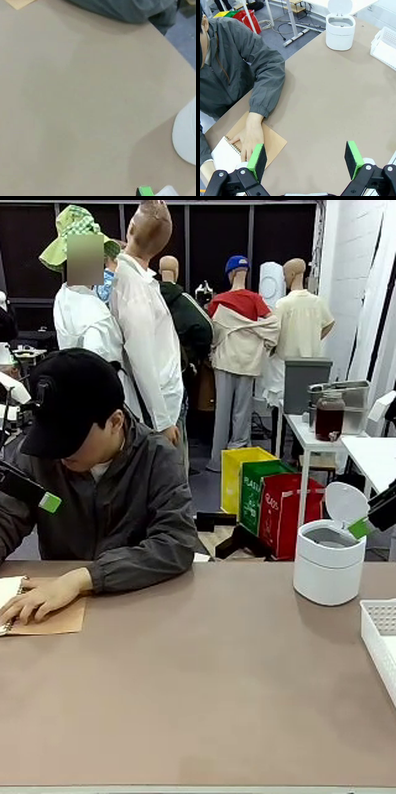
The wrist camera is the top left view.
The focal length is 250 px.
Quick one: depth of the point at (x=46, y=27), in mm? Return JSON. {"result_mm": 588}
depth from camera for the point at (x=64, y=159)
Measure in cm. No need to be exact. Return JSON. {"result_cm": 46}
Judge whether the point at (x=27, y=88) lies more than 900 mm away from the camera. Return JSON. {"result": false}
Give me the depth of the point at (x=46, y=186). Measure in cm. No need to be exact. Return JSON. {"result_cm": 43}
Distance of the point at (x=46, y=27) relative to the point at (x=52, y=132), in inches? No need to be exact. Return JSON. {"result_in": 11}
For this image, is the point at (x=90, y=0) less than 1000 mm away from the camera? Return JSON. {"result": true}
